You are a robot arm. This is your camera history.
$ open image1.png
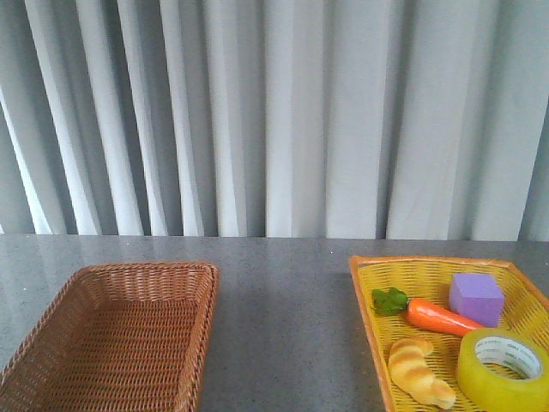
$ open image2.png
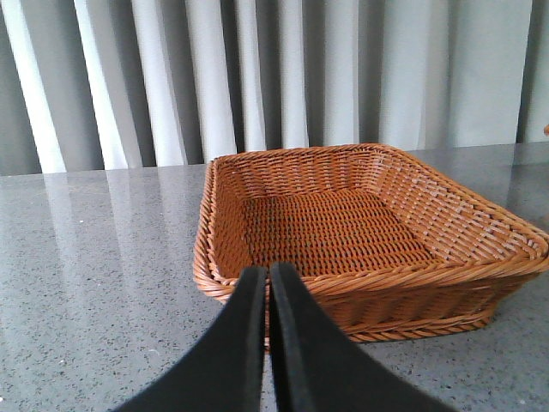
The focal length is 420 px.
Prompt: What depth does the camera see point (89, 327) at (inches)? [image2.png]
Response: 12.7 inches

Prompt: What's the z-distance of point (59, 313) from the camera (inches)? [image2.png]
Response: 13.4 inches

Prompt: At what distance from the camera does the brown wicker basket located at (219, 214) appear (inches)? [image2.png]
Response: 14.7 inches

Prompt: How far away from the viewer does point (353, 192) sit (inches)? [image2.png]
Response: 20.9 inches

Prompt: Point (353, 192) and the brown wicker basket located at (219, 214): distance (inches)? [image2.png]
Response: 8.6 inches

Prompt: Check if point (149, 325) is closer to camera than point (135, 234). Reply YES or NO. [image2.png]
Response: YES

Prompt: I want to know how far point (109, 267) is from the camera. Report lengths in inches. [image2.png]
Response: 16.1 inches

